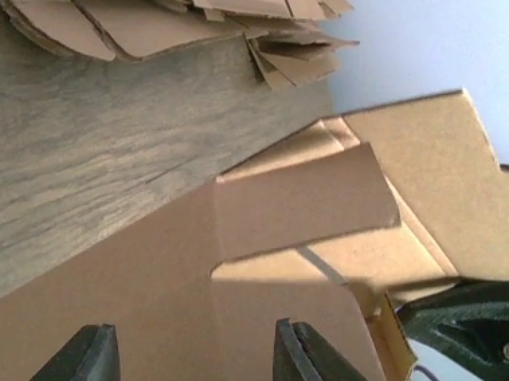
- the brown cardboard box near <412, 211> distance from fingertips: 93 mm
